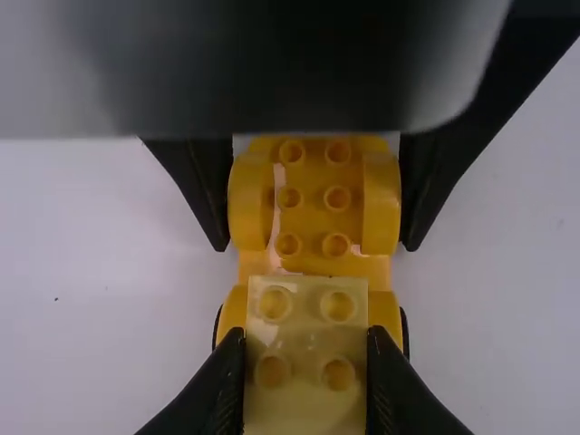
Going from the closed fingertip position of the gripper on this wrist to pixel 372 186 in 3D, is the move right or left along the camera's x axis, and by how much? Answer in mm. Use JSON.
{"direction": "right", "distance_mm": 22}

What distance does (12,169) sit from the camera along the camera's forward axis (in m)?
0.163

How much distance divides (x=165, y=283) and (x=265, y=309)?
67 mm

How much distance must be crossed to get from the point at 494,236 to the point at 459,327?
3.7 cm

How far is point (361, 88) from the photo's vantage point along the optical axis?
31 mm

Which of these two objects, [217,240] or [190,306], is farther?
[190,306]

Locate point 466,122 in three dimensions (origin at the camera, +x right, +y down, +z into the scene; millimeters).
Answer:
(40, -23, 83)

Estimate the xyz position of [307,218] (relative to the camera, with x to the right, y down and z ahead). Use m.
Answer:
(0.003, -0.001, 0.117)

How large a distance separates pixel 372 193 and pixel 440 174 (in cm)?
2.1

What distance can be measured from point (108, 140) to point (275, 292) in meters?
0.117

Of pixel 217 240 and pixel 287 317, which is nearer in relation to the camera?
pixel 287 317

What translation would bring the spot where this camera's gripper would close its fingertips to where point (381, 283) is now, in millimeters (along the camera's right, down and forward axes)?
(27, -14, 20)

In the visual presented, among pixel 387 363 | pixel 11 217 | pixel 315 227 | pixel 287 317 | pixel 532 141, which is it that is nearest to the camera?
pixel 387 363

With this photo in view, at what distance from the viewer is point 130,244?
14.9 centimetres

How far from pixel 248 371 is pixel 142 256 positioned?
81 mm

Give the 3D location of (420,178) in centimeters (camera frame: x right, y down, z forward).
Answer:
(3.5, -1.2, 10.0)

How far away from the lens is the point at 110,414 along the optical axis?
0.137 meters

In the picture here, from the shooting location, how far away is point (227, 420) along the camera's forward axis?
0.254 ft

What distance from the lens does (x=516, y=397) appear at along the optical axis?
12.1 centimetres

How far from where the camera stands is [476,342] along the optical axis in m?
0.126

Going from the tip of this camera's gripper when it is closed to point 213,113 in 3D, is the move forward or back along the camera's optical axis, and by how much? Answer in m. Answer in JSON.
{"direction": "back", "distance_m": 0.062}

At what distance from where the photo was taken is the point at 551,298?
126mm

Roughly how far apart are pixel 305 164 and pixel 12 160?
0.473ft

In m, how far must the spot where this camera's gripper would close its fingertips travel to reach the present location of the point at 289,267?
0.028

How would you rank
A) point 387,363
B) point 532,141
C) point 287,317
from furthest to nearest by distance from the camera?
point 532,141, point 287,317, point 387,363

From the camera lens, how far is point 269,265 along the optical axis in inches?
4.65

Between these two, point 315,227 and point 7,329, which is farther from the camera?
point 7,329
